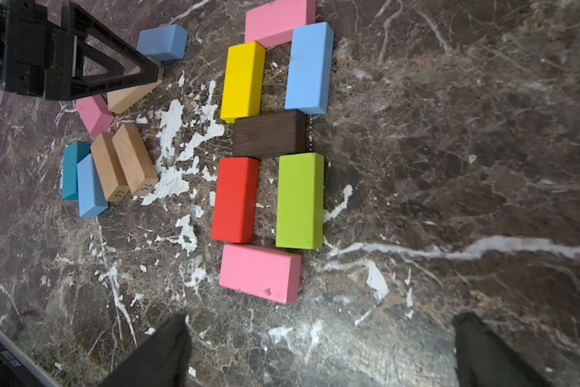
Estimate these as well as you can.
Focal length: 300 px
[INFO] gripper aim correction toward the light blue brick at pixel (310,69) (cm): left: 1, then up: 4
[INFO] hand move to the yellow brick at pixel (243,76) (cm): left: 6, then up: 3, then forward: 19
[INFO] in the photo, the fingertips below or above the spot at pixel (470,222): below
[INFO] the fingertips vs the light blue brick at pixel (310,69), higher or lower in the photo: lower
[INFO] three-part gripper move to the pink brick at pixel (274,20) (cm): left: 4, then up: 7, then forward: 20
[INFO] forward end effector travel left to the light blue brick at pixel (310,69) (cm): 16
